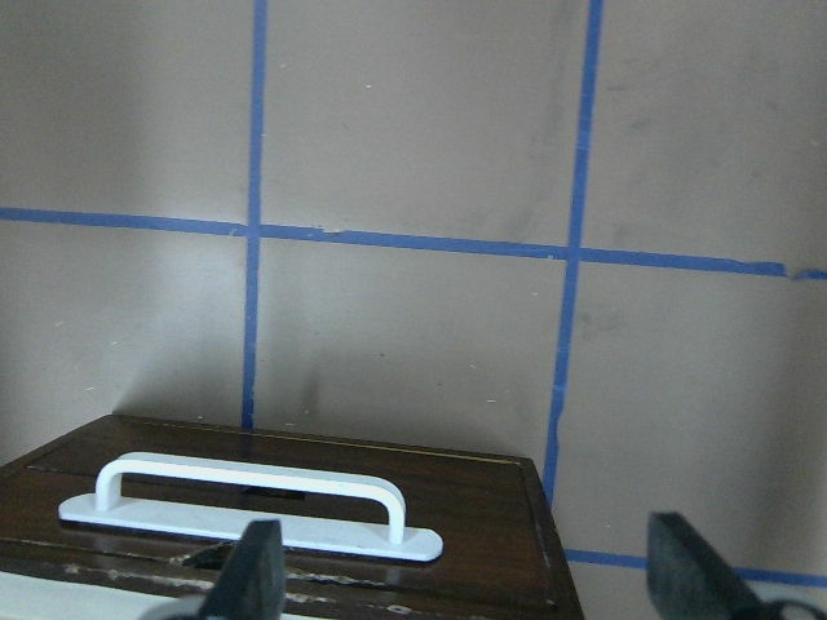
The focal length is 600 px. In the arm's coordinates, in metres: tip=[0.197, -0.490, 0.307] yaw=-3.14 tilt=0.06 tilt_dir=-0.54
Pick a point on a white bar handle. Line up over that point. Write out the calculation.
White bar handle: at (190, 468)
Going straight down, the gripper lands at: (455, 357)
Offset right in the picture ≈ -0.142 m
Offset up in the picture ≈ -0.034 m
Picture right, in the arm's axes = (cos(yaw), sin(yaw)) = (cos(-3.14), sin(-3.14)) = (-1.000, -0.002)
Picture up, in the arm's axes = (-sin(yaw), cos(yaw)) = (0.002, -1.000)
Move = offset right × picture right + offset up × picture up = -0.142 × (-1.000, -0.002) + (-0.034) × (0.002, -1.000) = (0.142, 0.034) m
Goal = tip + move = (0.197, -0.490) + (0.142, 0.034) = (0.339, -0.456) m
Length of the move = √(0.142² + 0.034²) = 0.146 m
Already lined up (within 0.02 m)? 0.146 ≥ 0.02, so no
